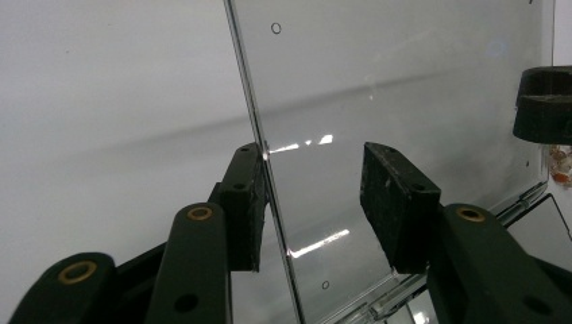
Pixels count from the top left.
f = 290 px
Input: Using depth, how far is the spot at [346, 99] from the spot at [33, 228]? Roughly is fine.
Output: Approximately 17 centimetres
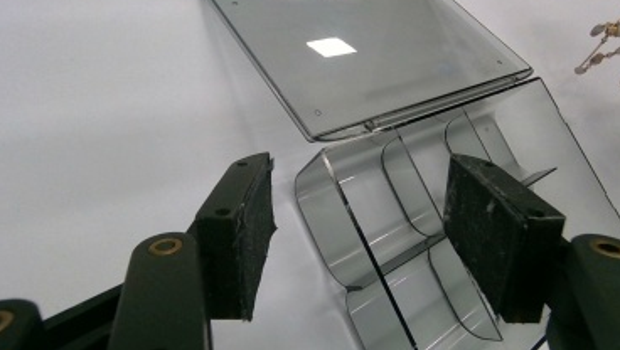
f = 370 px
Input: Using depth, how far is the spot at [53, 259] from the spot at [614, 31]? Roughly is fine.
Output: Approximately 39 centimetres
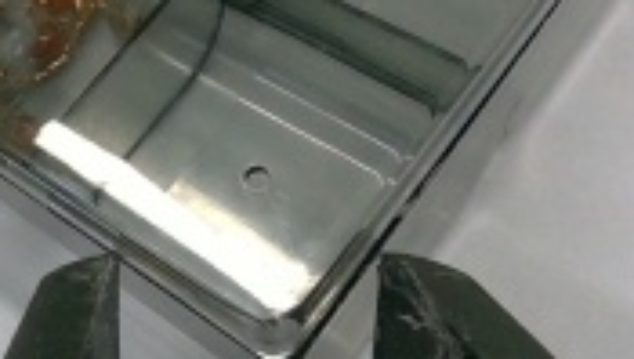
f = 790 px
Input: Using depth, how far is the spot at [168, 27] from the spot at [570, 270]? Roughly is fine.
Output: Approximately 9 centimetres
